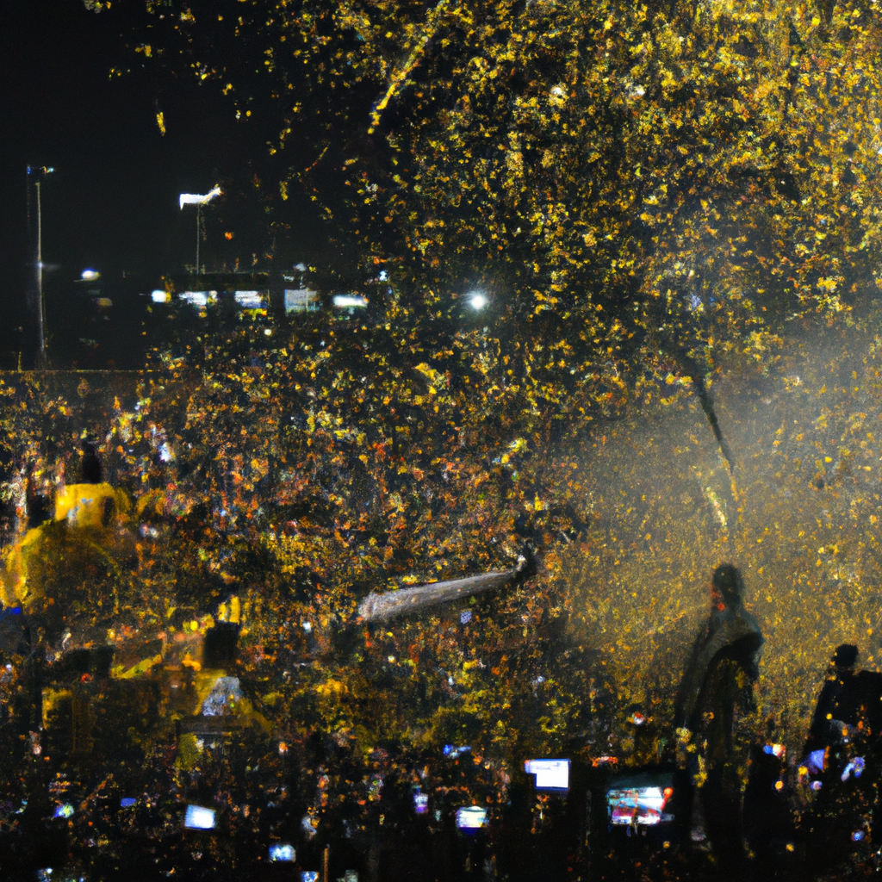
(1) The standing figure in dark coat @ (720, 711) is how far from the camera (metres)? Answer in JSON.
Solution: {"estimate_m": 4.46}
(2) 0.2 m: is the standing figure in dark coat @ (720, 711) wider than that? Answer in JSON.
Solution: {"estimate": true}
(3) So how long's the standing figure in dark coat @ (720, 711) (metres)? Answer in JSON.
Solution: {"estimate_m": 1.63}
